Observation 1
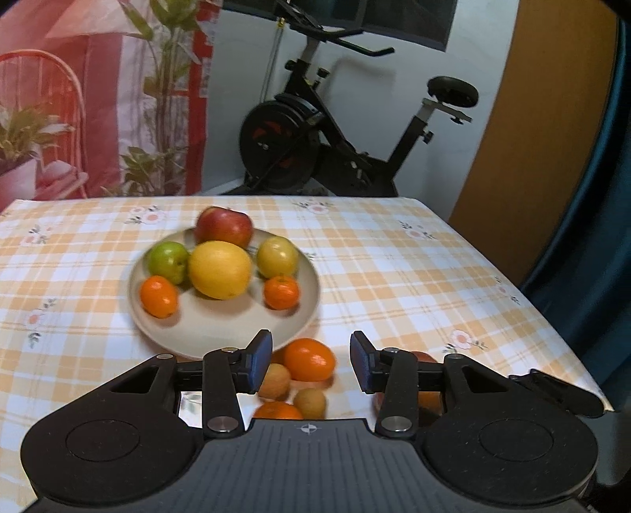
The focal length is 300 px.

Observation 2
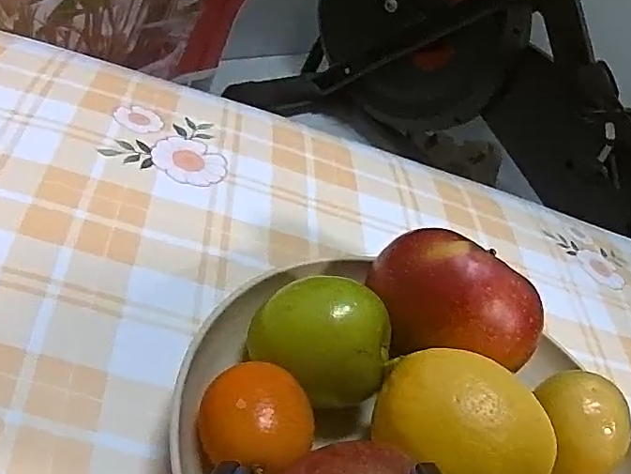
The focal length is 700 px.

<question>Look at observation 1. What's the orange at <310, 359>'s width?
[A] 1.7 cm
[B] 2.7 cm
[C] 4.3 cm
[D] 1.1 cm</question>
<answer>C</answer>
